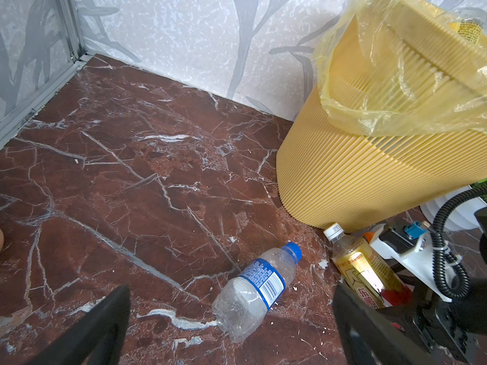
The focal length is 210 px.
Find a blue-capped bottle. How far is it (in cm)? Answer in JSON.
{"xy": [246, 298], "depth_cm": 24.7}
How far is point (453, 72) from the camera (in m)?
0.17
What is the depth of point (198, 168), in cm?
39.5
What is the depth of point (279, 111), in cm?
58.7
